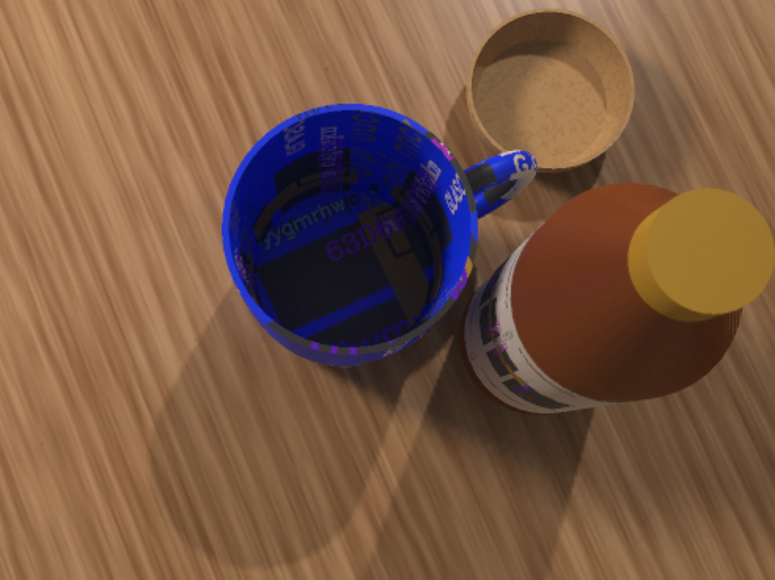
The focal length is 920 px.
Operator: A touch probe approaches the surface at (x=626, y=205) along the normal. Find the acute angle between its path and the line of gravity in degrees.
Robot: 61
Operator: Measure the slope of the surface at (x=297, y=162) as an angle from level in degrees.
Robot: 88
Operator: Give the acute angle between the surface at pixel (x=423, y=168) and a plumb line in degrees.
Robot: 1
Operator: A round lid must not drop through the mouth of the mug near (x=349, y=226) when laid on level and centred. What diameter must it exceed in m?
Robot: 0.08
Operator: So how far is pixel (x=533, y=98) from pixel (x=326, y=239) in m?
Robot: 0.11
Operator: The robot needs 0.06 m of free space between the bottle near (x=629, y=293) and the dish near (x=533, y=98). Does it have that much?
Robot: no
